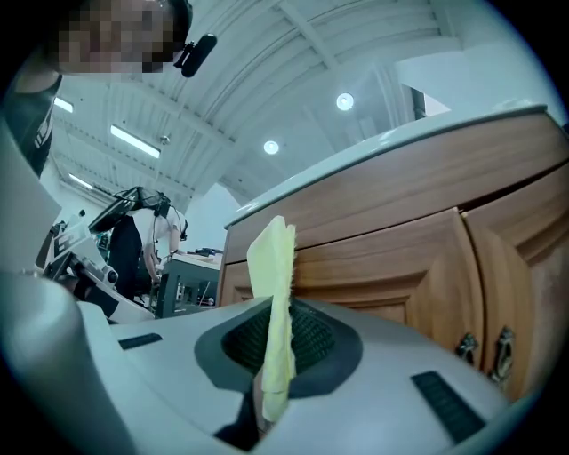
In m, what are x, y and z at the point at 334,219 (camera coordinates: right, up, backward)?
(0.043, 0.008, -0.109)

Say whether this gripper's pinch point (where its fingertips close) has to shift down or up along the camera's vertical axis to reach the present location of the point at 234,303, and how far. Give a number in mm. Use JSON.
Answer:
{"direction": "down", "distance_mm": 46}

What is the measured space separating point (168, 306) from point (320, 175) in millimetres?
920

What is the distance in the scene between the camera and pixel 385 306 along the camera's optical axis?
0.066 metres

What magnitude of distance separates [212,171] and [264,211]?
114.00 inches

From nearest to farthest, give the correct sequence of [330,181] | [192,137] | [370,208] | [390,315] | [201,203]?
[390,315] → [370,208] → [330,181] → [192,137] → [201,203]

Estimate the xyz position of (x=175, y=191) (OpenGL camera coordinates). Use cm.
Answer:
(-279.4, 96.8, -285.0)

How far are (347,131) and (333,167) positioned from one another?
5.432 metres

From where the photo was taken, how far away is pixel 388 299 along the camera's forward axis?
66 millimetres

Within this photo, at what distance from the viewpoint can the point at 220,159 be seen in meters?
2.191

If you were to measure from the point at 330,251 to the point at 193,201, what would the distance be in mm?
3747

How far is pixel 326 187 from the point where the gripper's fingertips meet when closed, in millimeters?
107

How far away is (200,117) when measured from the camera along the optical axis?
1.550 metres

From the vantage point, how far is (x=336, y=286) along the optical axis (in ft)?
0.295

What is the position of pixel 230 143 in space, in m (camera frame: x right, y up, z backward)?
(-0.910, 1.462, -1.983)

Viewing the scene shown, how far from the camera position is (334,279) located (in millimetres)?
92

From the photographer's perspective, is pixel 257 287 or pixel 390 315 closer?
pixel 390 315

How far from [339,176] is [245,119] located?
2.332 metres

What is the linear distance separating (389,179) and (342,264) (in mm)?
77

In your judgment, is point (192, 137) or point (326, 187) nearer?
point (326, 187)

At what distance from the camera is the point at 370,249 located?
83 mm

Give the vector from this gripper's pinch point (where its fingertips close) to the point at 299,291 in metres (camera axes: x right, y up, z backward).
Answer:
(0.020, -0.001, -0.002)

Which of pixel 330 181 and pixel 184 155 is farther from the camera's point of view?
pixel 184 155

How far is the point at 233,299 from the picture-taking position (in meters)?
0.162

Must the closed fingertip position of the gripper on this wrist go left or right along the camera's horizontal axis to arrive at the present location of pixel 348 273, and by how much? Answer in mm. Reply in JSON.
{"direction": "right", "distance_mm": 52}

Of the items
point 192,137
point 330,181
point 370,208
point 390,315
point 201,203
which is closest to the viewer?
point 390,315

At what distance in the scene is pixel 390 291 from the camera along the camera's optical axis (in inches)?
2.60
